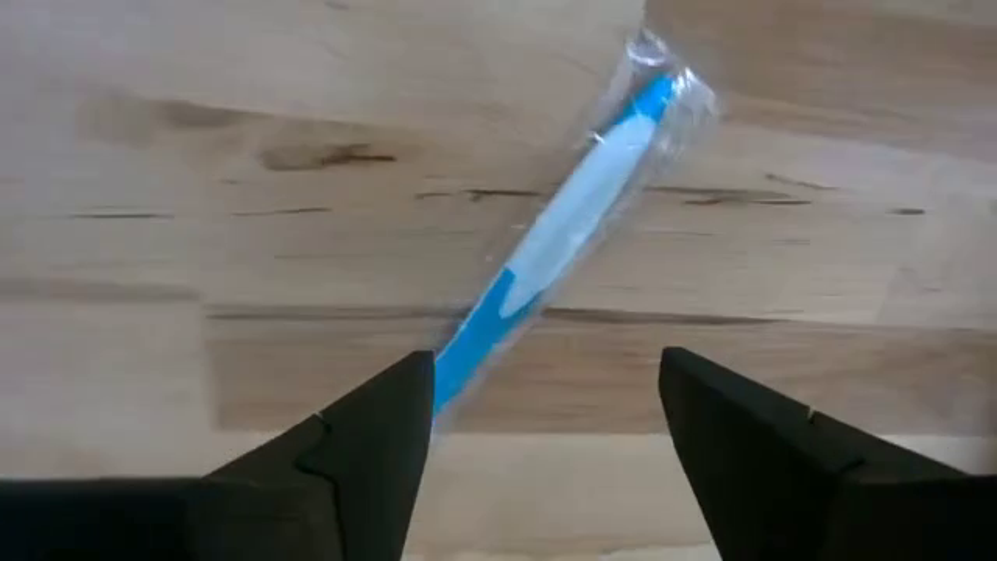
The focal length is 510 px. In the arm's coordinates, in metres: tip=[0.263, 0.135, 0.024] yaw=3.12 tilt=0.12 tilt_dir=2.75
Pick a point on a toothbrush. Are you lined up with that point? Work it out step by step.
Toothbrush: at (566, 225)
Where the gripper would land: (534, 308)
Error right in the image ≈ 0.008 m
Error up in the image ≈ 0.022 m
Image right, in the arm's axes = (cos(yaw), sin(yaw)) = (cos(3.12), sin(3.12)) = (-1.000, 0.022)
Image up, in the arm's axes = (-sin(yaw), cos(yaw)) = (-0.022, -1.000)
Move = error right × image right + error up × image up = 0.008 × (-1.000, 0.022) + 0.022 × (-0.022, -1.000) = (-0.008, -0.022) m
Goal = tip + move = (0.263, 0.135) + (-0.008, -0.022) = (0.255, 0.113) m
Distance to move = √((-0.008)² + (-0.022)²) = 0.023 m
Lined up (within 0.02 m)? 0.023 ≥ 0.02, so no
